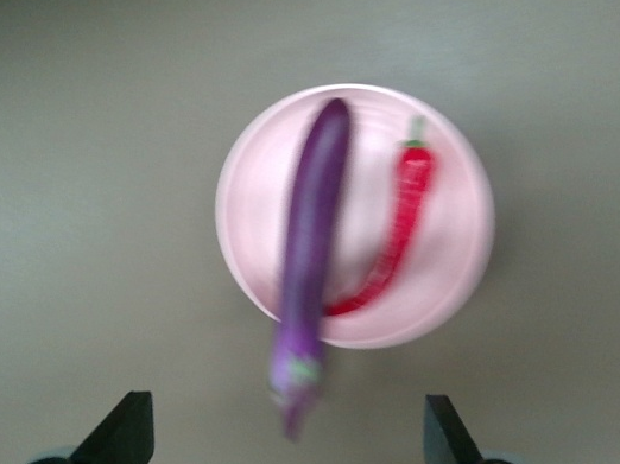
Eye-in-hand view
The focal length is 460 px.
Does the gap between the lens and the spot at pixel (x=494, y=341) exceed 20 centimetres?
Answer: yes
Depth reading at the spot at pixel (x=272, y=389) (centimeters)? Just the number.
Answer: 41.1
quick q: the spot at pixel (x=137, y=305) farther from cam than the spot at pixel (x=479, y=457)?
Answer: yes
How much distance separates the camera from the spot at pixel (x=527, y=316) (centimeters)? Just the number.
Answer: 35.3
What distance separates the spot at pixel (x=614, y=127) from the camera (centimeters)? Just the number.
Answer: 31.1
